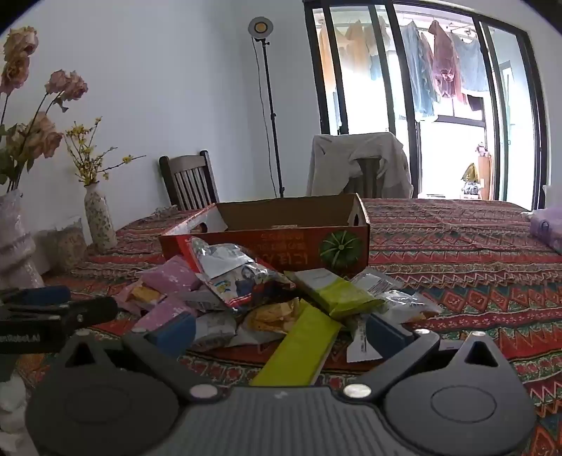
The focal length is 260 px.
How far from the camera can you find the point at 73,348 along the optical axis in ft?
0.201

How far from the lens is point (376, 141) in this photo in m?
1.155

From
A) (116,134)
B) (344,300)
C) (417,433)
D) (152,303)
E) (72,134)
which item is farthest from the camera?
(116,134)

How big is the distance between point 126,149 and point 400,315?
1011mm

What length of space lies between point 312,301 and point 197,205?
3.515ft

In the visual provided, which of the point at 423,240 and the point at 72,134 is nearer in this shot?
the point at 423,240

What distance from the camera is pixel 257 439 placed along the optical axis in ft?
0.131

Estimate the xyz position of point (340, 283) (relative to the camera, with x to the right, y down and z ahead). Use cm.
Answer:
(6.4, 3.3, 28.0)

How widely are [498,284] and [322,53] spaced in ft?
7.327

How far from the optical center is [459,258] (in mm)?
353

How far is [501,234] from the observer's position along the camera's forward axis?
41.1 cm

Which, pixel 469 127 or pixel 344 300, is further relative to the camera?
pixel 469 127

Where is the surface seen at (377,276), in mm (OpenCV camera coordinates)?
(121, 29, 317)

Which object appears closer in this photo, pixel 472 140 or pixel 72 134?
pixel 72 134

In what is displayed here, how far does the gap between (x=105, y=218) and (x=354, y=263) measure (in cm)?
64.0

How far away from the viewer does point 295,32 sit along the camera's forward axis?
158.5 cm

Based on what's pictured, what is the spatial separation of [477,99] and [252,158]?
3.189 meters

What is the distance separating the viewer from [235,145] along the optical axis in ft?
5.713

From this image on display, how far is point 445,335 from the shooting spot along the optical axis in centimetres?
21.5

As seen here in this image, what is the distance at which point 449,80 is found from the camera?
213.8 cm

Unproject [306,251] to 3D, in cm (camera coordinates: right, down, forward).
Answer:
(3.3, -0.2, 36.4)

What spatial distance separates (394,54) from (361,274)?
90.18 inches

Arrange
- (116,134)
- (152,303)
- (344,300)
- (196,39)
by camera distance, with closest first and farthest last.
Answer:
(344,300)
(152,303)
(116,134)
(196,39)
